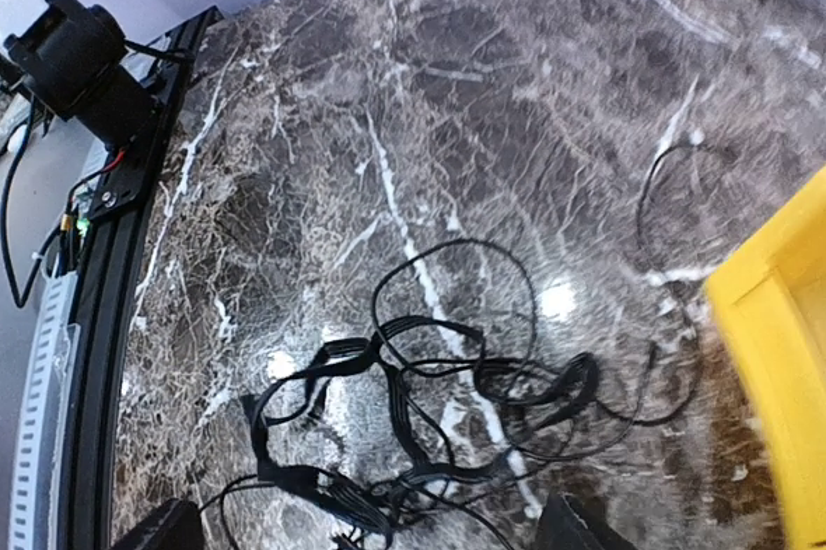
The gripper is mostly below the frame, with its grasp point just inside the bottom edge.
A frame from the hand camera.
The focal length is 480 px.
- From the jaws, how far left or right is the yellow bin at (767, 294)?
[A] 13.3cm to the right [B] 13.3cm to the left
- A
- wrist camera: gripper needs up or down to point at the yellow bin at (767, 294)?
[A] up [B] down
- A
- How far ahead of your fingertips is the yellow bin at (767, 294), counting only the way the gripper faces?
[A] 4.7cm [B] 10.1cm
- A
